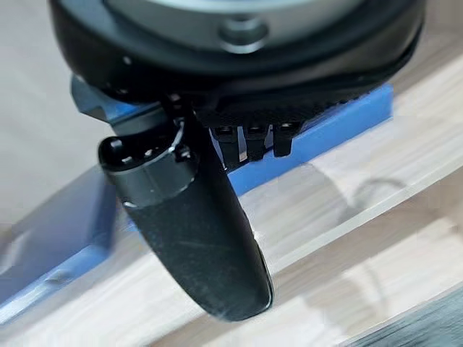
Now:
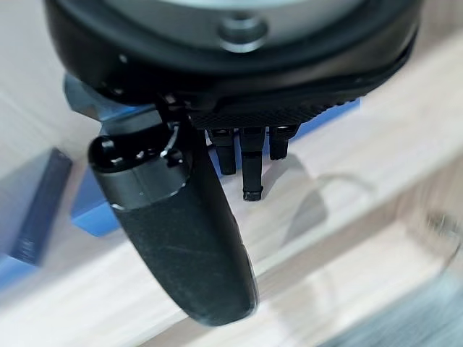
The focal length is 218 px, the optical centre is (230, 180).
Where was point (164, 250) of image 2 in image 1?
on the gripper
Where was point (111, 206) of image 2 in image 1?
on the gripper
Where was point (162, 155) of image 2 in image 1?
moved
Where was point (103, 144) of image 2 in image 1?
on the gripper
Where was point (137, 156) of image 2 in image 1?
on the gripper
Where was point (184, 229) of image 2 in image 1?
on the gripper
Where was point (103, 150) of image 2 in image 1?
on the gripper
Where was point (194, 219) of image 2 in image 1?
on the gripper
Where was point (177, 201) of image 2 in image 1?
on the gripper
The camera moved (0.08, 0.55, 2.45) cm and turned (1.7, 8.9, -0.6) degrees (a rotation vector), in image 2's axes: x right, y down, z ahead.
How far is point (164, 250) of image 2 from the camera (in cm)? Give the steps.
Match in image 1: it moves with the camera, so can't triangulate
Depth: about 6.7 cm
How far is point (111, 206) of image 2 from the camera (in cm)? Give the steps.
Match in image 1: it moves with the camera, so can't triangulate
Depth: about 5.9 cm
